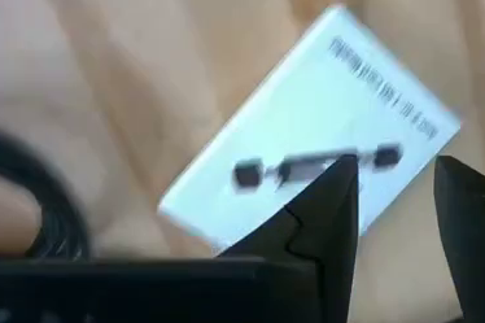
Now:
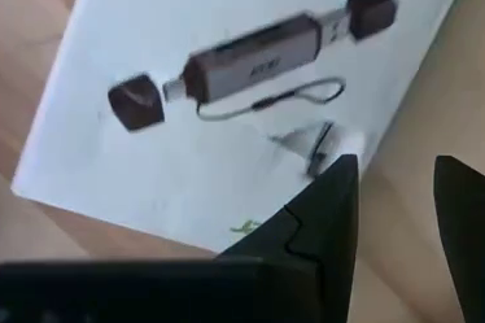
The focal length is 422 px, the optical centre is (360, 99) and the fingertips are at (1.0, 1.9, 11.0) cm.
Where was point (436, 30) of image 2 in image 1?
[416, 173]
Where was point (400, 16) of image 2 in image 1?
[401, 161]
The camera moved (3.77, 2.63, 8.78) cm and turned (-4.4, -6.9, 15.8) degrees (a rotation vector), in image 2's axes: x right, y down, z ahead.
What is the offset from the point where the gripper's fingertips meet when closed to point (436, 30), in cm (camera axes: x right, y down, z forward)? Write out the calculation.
Same point in image 1: (416, 173)
Lens distortion: small
Corrected for the turn = (416, 173) rotated by (4.4, 6.9, -15.8) degrees = (482, 117)
Parallax in y = 117 - 30 = 87 px
Pixels from centre = 117 - 99 = 18 px
Depth = (focal length * move down - pixels from centre * move ahead) / parallax = (422 * 2.63 - 18 * 8.78) / 87 = (1109.86 - 158.04) / 87 = 951.82 / 87 = 10.9 cm
Right of the camera = (x - centre x) * depth / focal length = (436 - 360) * 10.9 / 422 = 2.0 cm
Down from the camera = (y - centre y) * depth / focal length = (30 - 99) * 10.9 / 422 = -1.8 cm
Offset = (right, down, depth) - fingertips = (2.0, -1.8, 10.9) - (1.0, 1.9, 11.0) = (1.0, -3.7, -0.1) cm
Is that point where the fingertips would close? no
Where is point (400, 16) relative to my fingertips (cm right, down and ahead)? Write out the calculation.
Same point in image 1: (401, 161)
Lens distortion: small
Corrected for the turn = (401, 161) rotated by (4.4, 6.9, -15.8) degrees = (463, 109)
Parallax in y = 109 - 16 = 93 px
Pixels from centre = 109 - 99 = 10 px
Depth = (focal length * move down - pixels from centre * move ahead) / parallax = (422 * 2.63 - 10 * 8.78) / 93 = (1109.86 - 87.8) / 93 = 1022.06 / 93 = 11.0 cm
Right of the camera = (x - centre x) * depth / focal length = (400 - 360) * 11.0 / 422 = 1.0 cm
Down from the camera = (y - centre y) * depth / focal length = (16 - 99) * 11.0 / 422 = -2.2 cm
Offset = (right, down, depth) - fingertips = (1.0, -2.2, 11.0) - (1.0, 1.9, 11.0) = (0.0, -4.1, 0.0) cm
Is that point where the fingertips would close? no
